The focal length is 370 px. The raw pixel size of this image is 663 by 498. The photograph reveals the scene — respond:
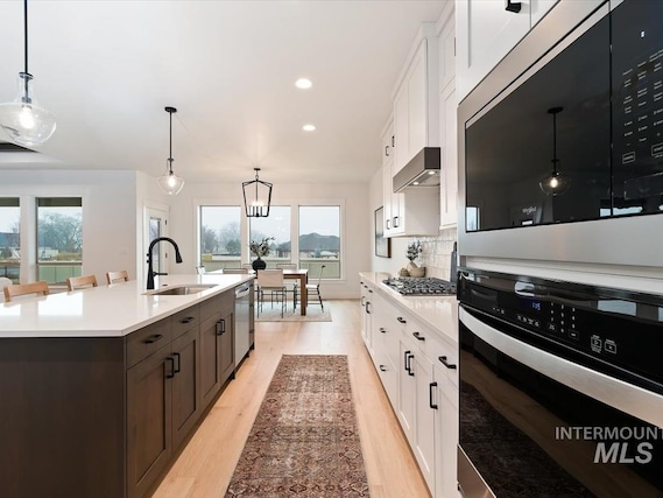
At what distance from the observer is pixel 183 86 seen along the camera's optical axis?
10.8ft

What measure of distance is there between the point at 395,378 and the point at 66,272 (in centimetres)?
731

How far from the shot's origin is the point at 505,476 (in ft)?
2.58

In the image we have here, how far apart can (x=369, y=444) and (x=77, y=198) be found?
7.38 metres

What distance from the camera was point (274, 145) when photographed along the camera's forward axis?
5.18m

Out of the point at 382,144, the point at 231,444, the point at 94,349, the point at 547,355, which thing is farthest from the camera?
the point at 382,144

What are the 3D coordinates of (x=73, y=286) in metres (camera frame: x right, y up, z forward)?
(-2.36, -0.34, 3.32)

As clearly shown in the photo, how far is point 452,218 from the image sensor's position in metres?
2.13

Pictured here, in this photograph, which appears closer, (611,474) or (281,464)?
(611,474)

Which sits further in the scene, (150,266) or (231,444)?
(150,266)

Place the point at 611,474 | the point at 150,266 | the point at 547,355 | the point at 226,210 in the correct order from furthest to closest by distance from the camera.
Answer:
the point at 226,210 → the point at 150,266 → the point at 547,355 → the point at 611,474

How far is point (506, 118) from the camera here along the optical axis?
815 mm

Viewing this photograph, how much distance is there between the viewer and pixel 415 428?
6.17 feet

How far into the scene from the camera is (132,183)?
6949 mm

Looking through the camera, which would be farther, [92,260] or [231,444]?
[92,260]

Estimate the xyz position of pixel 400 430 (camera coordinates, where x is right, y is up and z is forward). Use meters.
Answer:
(0.44, -1.17, 2.36)

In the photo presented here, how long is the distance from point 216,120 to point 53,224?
5.08 metres

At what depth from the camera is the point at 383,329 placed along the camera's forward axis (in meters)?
2.85

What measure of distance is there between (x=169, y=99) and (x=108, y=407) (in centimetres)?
309

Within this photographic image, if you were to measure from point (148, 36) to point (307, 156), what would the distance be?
137 inches

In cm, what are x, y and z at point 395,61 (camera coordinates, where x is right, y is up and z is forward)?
(50, 147, 287)

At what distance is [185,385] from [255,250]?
16.8ft

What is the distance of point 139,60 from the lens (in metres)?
2.82
